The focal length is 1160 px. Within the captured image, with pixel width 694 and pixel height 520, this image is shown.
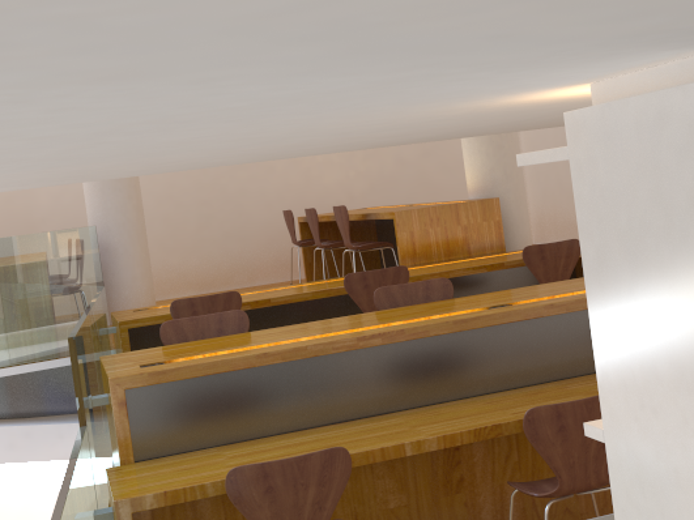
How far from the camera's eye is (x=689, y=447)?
3.73 ft

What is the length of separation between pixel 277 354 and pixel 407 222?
353 cm

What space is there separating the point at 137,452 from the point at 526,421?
142cm

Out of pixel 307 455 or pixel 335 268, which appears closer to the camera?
pixel 307 455

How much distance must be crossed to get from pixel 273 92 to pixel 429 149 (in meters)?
10.8

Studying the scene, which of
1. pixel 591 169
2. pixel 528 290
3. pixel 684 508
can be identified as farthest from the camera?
pixel 528 290

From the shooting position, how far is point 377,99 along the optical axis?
1.14m

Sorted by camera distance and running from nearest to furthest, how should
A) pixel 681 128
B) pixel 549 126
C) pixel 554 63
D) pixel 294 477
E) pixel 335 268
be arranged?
pixel 554 63 → pixel 681 128 → pixel 549 126 → pixel 294 477 → pixel 335 268

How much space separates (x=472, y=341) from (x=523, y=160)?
3.16m

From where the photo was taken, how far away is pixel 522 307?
4607 mm

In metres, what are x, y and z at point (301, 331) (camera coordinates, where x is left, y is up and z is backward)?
(0.19, -0.29, -4.85)

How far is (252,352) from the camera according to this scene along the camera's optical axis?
4387mm

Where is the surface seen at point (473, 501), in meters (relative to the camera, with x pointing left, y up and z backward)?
(-0.49, -0.93, -4.52)

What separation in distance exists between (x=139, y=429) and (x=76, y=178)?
229 centimetres

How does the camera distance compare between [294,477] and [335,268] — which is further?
[335,268]

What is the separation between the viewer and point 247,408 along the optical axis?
4.34 metres

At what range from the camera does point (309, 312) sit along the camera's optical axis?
7563 mm

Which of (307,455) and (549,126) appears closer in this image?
(549,126)

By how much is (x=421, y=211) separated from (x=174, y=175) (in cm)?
388

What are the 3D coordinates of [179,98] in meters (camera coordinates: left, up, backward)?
(0.13, 0.12, -0.88)

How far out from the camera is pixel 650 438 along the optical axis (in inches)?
47.8

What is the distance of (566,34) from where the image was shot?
0.77 meters

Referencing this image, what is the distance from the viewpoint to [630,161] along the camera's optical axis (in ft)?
3.83
